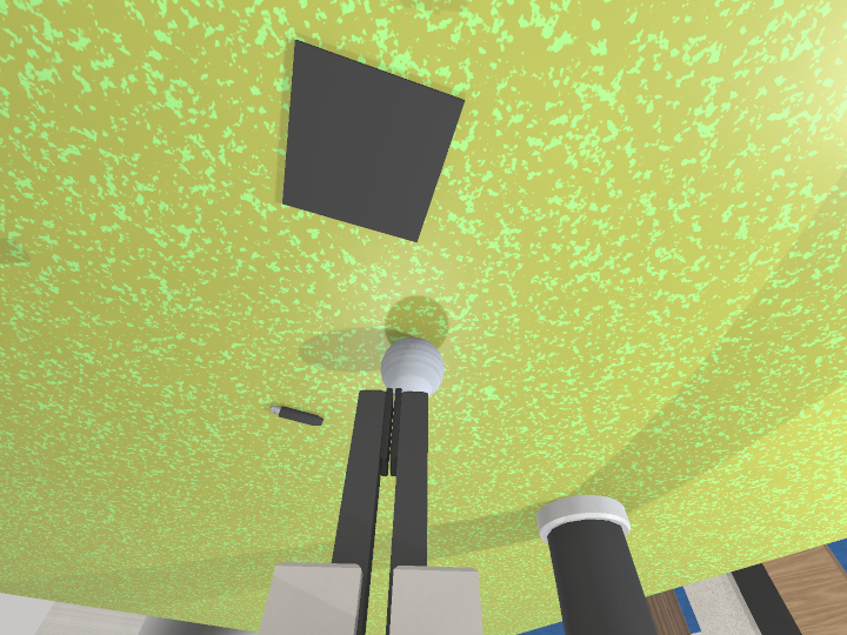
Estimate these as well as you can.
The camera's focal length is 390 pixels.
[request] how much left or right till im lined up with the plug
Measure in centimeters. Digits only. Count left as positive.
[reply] 9.1
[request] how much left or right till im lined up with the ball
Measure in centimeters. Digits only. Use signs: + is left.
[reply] -0.2
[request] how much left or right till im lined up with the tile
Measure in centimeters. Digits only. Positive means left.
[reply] 1.9
